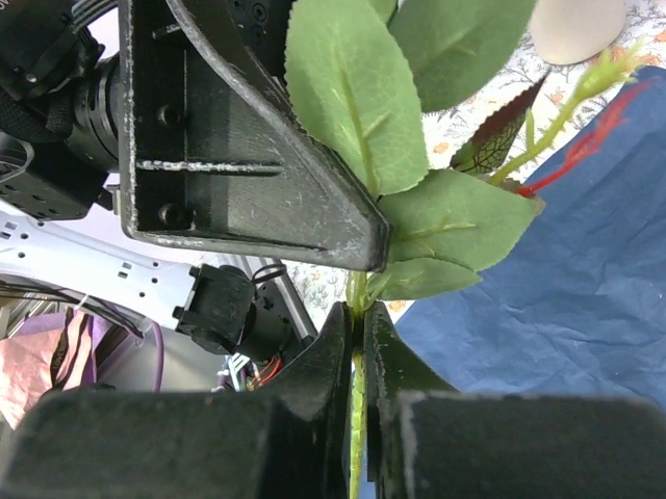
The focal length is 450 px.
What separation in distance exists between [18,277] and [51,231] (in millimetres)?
66

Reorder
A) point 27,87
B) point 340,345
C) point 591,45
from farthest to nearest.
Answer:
point 591,45
point 27,87
point 340,345

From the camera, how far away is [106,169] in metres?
0.240

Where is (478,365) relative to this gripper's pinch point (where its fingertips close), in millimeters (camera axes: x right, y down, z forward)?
(124, 86, 253)

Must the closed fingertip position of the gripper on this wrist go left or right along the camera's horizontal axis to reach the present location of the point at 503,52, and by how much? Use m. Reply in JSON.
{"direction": "right", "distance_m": 0.030}

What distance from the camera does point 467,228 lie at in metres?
0.115

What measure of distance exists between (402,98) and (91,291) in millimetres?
441

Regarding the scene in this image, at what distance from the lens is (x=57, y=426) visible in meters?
0.033

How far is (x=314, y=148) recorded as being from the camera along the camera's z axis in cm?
11.3

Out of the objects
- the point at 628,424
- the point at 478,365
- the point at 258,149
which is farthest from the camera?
the point at 478,365

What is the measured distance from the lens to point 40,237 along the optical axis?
438mm

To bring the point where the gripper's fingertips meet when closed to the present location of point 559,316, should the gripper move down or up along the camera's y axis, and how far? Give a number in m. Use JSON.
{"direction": "down", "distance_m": 0.038}

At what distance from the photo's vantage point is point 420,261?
0.399 feet

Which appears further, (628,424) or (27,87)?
(27,87)

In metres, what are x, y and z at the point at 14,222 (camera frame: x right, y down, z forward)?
(-0.294, -0.024, 0.432)

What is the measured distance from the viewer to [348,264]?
11.1 centimetres

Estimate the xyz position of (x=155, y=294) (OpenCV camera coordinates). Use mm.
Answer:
(-177, 46, 462)

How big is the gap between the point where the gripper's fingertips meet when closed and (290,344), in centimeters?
42.7

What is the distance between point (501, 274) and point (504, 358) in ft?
0.268

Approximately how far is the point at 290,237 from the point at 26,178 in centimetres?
18.7

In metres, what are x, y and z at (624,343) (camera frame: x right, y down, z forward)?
(0.229, 0.074, 0.335)

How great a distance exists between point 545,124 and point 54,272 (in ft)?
1.739

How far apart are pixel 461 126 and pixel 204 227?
0.504 metres

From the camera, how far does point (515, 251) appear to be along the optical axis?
0.429 metres

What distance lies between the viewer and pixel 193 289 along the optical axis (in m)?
0.473

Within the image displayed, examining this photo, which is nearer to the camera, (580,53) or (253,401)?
(253,401)

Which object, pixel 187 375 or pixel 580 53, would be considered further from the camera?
pixel 187 375
